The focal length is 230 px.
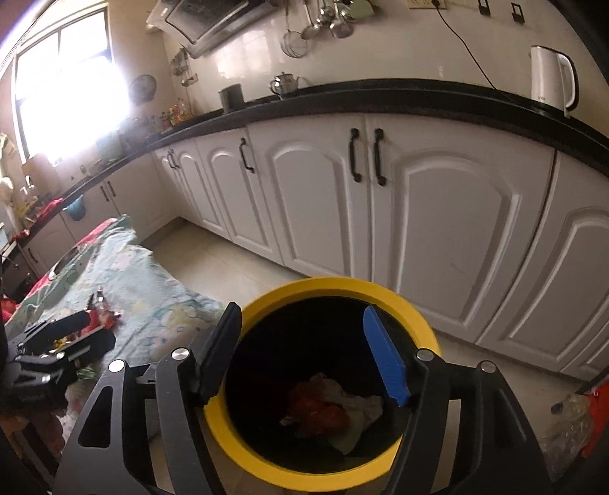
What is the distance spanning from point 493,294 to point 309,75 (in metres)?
1.197

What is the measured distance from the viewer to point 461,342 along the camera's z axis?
62.1cm

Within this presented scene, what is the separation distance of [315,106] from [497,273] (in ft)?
1.847

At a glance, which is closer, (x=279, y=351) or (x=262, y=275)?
(x=279, y=351)

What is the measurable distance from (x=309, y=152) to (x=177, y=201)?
1362 millimetres

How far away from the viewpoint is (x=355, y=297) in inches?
12.20

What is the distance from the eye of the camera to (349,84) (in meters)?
0.850

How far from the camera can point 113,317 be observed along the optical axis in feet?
0.831

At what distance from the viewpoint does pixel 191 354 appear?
0.073 meters

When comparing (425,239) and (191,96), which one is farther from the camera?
(191,96)

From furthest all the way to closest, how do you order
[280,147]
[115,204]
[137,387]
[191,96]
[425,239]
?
[191,96], [115,204], [280,147], [425,239], [137,387]

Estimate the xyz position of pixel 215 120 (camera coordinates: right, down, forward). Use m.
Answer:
(-0.309, -0.457, 0.697)

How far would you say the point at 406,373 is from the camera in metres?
0.067

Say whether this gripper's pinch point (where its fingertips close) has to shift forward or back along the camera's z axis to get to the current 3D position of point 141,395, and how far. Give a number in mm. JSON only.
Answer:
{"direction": "back", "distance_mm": 70}

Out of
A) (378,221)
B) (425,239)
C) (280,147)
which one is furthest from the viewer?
(280,147)

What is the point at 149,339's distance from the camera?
0.228 m

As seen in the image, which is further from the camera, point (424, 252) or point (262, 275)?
point (262, 275)

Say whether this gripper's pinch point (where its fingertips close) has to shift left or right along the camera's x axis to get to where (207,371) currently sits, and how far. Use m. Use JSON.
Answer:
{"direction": "left", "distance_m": 0.036}

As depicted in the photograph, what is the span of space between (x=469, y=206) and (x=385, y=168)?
19.5 cm

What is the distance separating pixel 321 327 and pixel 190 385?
304 millimetres

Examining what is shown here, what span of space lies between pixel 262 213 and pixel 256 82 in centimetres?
93.5

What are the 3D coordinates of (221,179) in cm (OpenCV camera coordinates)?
(-35.3, -30.2, 93.8)

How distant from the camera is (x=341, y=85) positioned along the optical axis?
873mm

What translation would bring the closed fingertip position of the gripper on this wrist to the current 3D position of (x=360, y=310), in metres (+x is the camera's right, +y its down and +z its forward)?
(0.079, 0.049, 0.185)

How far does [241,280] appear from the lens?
113.9cm

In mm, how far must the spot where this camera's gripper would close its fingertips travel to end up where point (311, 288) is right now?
197

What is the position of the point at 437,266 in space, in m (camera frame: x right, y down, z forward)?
(0.332, 0.041, 0.506)
